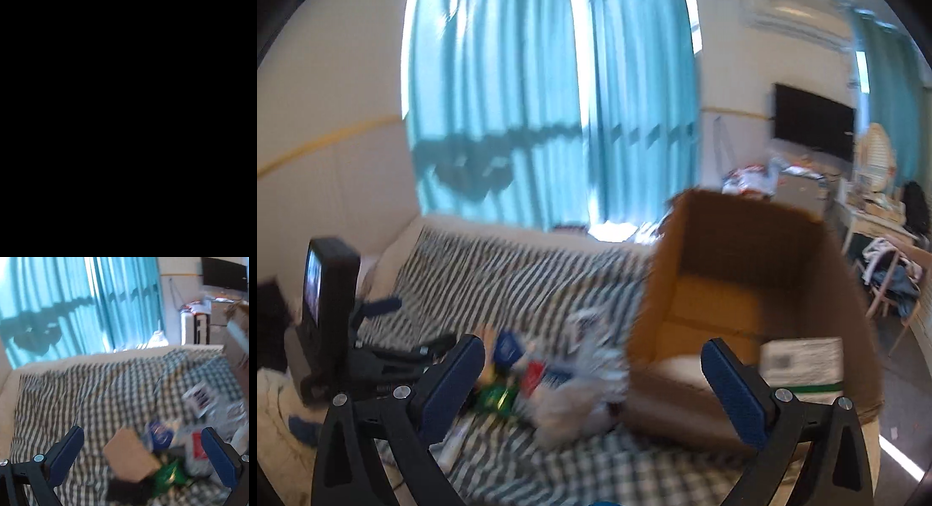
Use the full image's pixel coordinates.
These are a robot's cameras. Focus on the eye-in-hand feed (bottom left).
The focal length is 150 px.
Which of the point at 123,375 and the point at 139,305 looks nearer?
the point at 123,375

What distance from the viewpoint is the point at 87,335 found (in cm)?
168.8

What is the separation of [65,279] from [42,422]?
1.413 metres

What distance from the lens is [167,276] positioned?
1.477 metres

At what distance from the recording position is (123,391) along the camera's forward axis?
353 mm

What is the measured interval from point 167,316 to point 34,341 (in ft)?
5.435

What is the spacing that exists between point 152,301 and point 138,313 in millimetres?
269

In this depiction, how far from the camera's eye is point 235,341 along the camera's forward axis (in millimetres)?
242

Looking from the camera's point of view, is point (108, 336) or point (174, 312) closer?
point (174, 312)

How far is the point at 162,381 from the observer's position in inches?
12.70

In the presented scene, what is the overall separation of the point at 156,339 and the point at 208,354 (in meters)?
1.254

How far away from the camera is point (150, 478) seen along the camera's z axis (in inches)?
8.11

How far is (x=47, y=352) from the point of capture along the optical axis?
982 mm

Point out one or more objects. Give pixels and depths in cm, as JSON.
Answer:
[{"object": "red label", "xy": [197, 451], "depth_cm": 19.2}, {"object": "checked cover", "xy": [82, 394], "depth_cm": 38.1}]

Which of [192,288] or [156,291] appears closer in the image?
[192,288]

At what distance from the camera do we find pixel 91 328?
5.915 ft

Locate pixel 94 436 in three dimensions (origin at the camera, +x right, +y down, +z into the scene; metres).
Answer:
(-0.070, 0.120, 0.303)

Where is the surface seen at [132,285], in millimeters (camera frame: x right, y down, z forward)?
(73, -1347, 1704)
